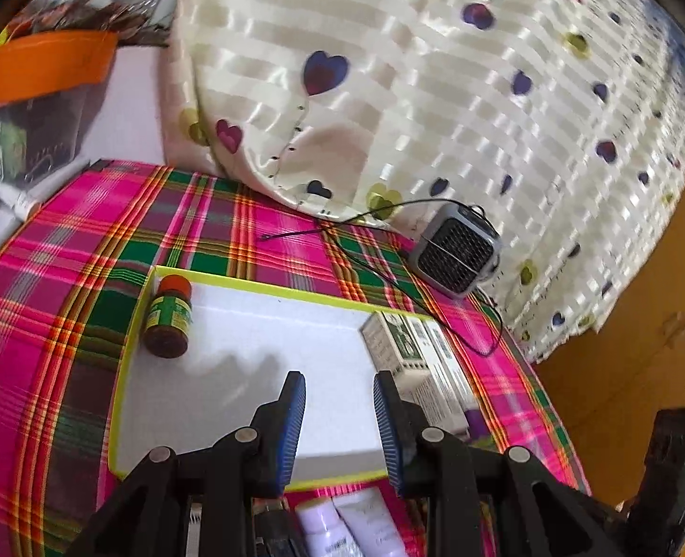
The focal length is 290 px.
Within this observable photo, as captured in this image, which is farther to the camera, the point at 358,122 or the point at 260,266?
the point at 358,122

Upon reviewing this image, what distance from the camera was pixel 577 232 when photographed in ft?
1.84

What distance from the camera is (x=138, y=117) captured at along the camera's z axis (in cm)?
32.5

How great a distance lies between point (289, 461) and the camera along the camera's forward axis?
2.86 inches

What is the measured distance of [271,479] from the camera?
0.06 metres

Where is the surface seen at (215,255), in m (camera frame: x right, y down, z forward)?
(-0.129, -0.025, 0.277)

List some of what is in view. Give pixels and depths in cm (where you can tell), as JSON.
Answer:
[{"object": "heart-print curtain", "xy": [438, 89], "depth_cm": 38.3}, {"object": "plaid-covered table", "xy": [59, 311]}, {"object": "container", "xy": [268, 288], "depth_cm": 22.9}, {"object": "red cap", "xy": [175, 286], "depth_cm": 18.3}]

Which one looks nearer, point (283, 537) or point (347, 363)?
point (283, 537)

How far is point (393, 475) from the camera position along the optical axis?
0.227 ft

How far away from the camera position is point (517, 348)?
17.57 inches

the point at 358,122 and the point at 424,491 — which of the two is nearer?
the point at 424,491

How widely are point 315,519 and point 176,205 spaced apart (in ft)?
1.18

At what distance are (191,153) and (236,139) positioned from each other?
0.339 feet

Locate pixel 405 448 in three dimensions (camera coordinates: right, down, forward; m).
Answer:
(0.018, 0.048, 0.071)

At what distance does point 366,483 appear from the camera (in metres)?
0.16

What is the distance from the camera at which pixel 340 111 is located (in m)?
0.33

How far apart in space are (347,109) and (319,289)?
0.23 m

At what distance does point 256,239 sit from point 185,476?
296mm
